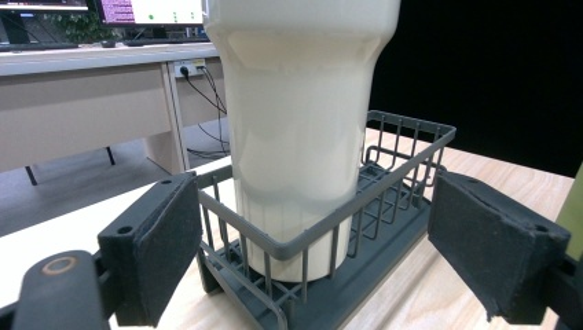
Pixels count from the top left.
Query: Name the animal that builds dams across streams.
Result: The beaver
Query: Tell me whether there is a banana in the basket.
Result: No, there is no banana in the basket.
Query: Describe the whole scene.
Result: A cream-coloured, cup-like container stands in a dark grey wire basket on a light wooden table, with black gripper fingers on either side. Behind it are a desk with screens, some hanging cables and a grey floor.
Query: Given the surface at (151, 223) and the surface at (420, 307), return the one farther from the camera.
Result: The surface at (420, 307).
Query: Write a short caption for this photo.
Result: Cream tumbler in a dark wire basket
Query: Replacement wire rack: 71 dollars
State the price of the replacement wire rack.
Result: The replacement wire rack costs 71 dollars.
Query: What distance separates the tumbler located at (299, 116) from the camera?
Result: 140 millimetres.
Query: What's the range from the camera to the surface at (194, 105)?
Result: 1650 millimetres.
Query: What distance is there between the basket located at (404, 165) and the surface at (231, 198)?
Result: 227 millimetres.
